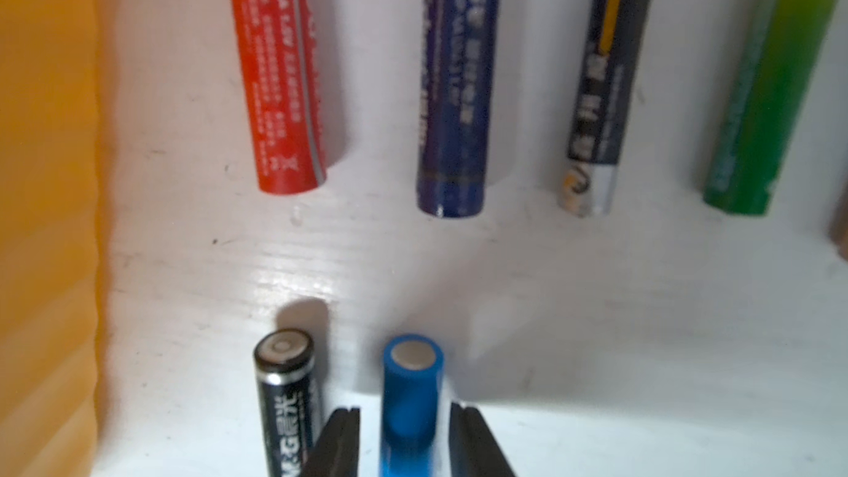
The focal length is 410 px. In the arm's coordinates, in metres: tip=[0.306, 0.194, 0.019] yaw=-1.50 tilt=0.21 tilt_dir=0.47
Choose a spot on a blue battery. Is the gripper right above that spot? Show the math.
Blue battery: pixel (406, 441)
Going straight down, the gripper lands at: (399, 429)
Error right in the picture ≈ 0.002 m
Error up in the picture ≈ 0.001 m
Picture right, in the arm's axes = (cos(yaw), sin(yaw)) = (cos(-1.50), sin(-1.50)) = (0.071, -0.997)
Picture up, in the arm's axes = (-sin(yaw), cos(yaw)) = (0.997, 0.071)
Move = error right × picture right + error up × picture up = 0.002 × (0.071, -0.997) + 0.001 × (0.997, 0.071) = (0.001, -0.002) m
Target = tip + move = (0.306, 0.194) + (0.001, -0.002) = (0.307, 0.192) m
Length of the move = √(0.001² + (-0.002)²) = 0.002 m
Lined up (within 0.02 m)? 0.002 < 0.02, so yes
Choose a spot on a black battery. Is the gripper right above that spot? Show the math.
Black battery: pixel (288, 401)
Going straight down, the gripper lands at: (399, 429)
Error right in the picture ≈ -0.023 m
Error up in the picture ≈ 0.009 m
Picture right, in the arm's axes = (cos(yaw), sin(yaw)) = (cos(-1.50), sin(-1.50)) = (0.071, -0.997)
Picture up, in the arm's axes = (-sin(yaw), cos(yaw)) = (0.997, 0.071)
Move = error right × picture right + error up × picture up = -0.023 × (0.071, -0.997) + 0.009 × (0.997, 0.071) = (0.007, 0.024) m
Target = tip + move = (0.306, 0.194) + (0.007, 0.024) = (0.313, 0.218) m
Length of the move = √(0.007² + 0.024²) = 0.025 m
Lined up (within 0.02 m)? 0.025 ≥ 0.02, so no
